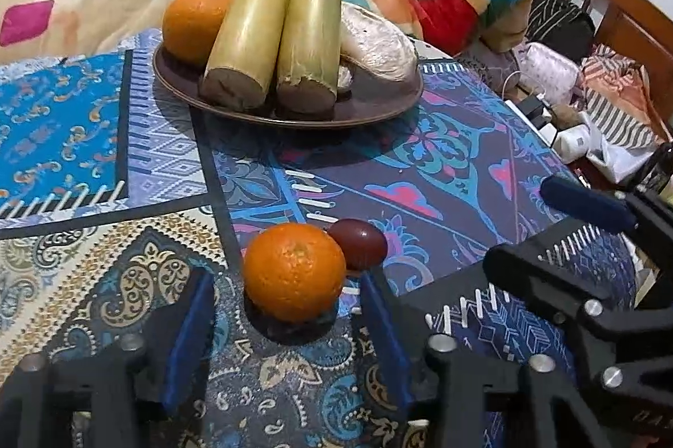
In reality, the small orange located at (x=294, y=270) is three centimetres wide.
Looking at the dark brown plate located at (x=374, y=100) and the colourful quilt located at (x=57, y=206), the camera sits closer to the colourful quilt.
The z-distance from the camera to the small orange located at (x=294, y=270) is eleven centimetres.
